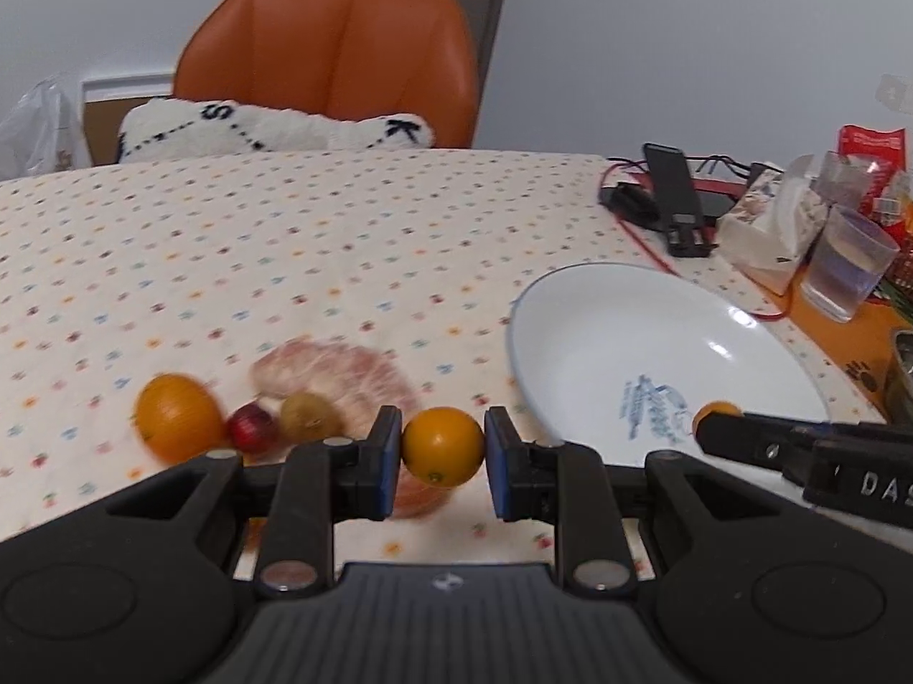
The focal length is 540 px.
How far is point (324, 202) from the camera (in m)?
0.42
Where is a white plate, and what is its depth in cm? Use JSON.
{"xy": [616, 352], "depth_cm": 32.3}
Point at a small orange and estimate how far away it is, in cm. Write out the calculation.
Pixel: (441, 449)
Edge pixels: (442, 407), (442, 487)
Span in the image = 487 - 407 = 80 px
Real span ≈ 2.2 cm
Depth = focal length × real span / span in the image = 540 × 2.2 / 80 = 14.8 cm
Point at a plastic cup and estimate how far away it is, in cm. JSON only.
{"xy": [855, 252], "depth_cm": 40.8}
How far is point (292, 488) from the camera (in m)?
0.08
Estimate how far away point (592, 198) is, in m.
0.54
